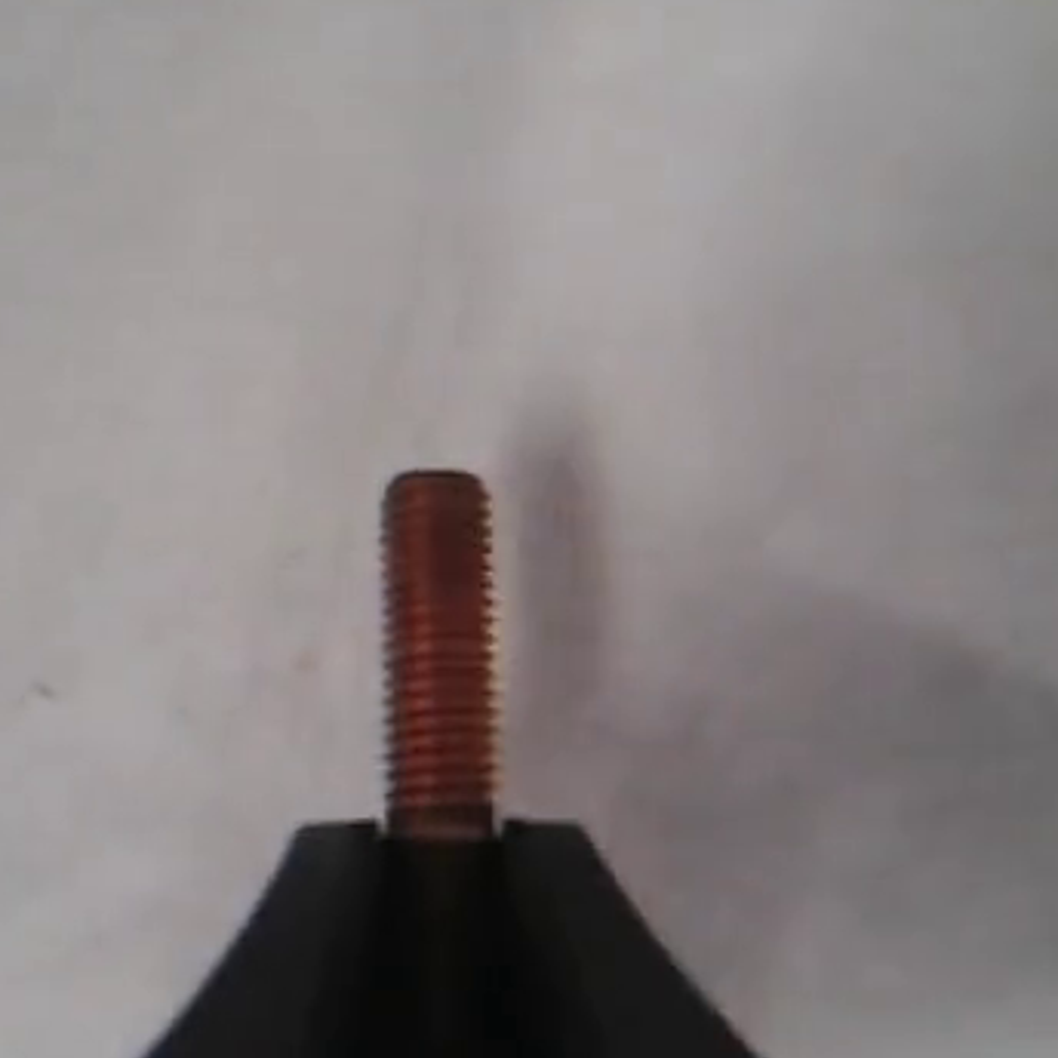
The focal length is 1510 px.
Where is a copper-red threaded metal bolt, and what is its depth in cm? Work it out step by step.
Pixel: (438, 647)
Edges: (437, 471), (443, 831)
Apparent size = sqrt((443 - 437)^2 + (831 - 471)^2) = 360 px
True size ≈ 2.9 cm
Depth = focal length * true size / apparent size = 1510 * 2.9 / 360 = 12.2 cm
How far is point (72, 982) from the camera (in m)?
0.184
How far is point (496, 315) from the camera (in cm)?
16.3
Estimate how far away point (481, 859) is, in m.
0.111
